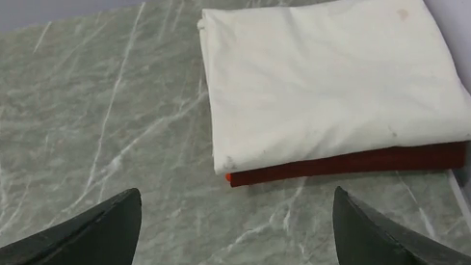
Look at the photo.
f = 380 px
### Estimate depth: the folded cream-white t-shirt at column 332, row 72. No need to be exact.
41 cm, roughly.

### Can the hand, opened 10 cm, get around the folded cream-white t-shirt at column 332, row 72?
No.

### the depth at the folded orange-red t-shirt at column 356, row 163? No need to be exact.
39 cm from the camera.

